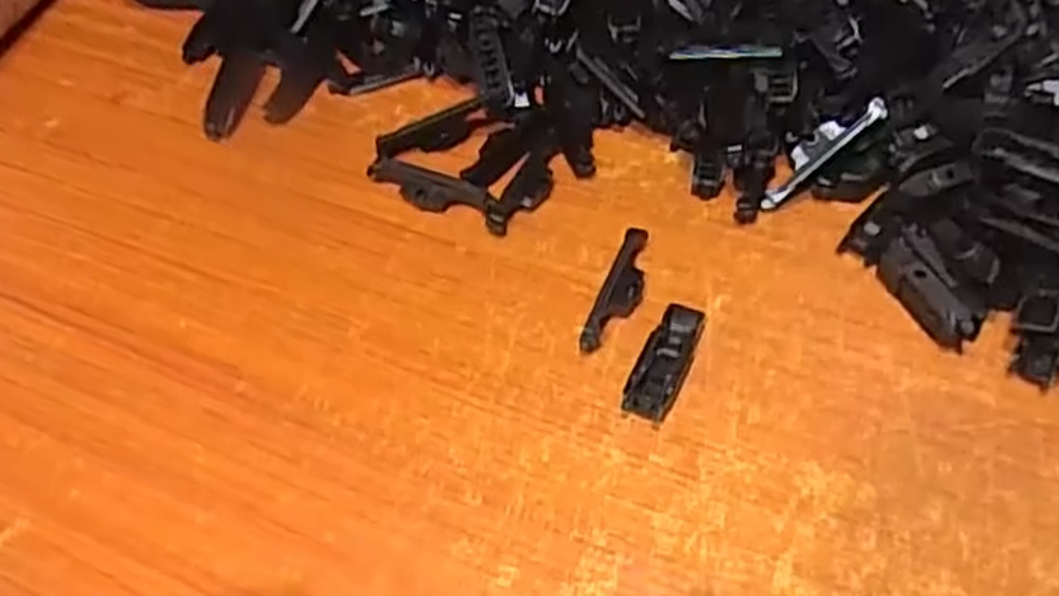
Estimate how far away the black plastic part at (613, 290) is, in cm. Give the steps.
Edge pixels: (647, 230), (591, 353)
Physical size ~ 7.1 cm
Size in pixels = sqrt((647 - 591)**2 + (353 - 230)**2) = 135 px
Focal length ~ 950 px
Depth = focal length * physical size / size in pixels = 950 * 7.1 / 135 = 50.0 cm
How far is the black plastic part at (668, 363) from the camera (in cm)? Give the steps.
Edge pixels: (690, 307), (639, 416)
Physical size ~ 6.0 cm
Size in pixels = sqrt((690 - 639)**2 + (416 - 307)**2) = 120 px
Depth = focal length * physical size / size in pixels = 950 * 6.0 / 120 = 47.5 cm
